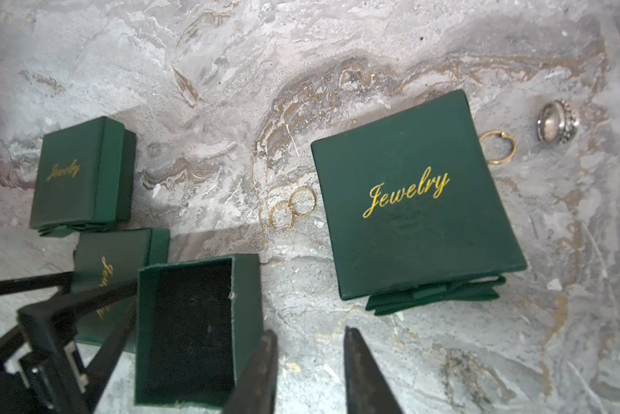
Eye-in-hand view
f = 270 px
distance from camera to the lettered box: 14 centimeters.
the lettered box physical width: 8 centimeters.
